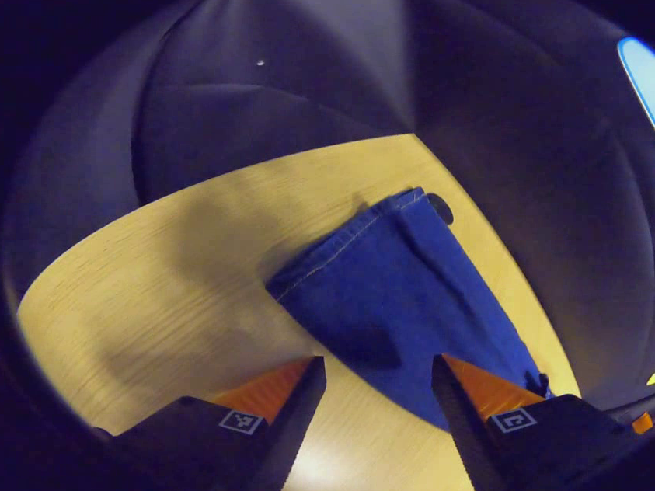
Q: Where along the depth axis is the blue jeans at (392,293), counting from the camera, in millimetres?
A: approximately 214 millimetres
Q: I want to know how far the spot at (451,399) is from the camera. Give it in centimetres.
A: approximately 8.8 centimetres
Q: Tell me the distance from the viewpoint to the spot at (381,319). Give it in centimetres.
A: approximately 19.8 centimetres
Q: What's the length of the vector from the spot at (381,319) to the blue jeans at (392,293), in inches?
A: approximately 1.2 inches
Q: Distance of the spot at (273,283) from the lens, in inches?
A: approximately 7.2 inches
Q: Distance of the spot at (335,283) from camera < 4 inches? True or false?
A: false
